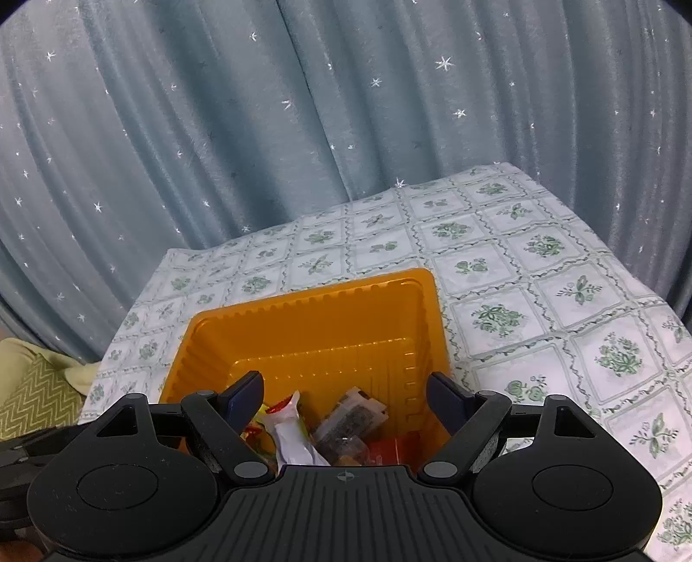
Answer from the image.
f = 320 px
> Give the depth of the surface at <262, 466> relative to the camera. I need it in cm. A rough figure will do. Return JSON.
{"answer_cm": 6}
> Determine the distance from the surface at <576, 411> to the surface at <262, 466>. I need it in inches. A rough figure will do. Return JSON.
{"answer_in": 3}
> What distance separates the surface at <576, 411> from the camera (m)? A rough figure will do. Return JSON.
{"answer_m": 0.07}
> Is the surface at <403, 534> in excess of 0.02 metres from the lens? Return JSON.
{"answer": true}
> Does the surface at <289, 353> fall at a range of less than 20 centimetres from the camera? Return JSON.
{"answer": false}
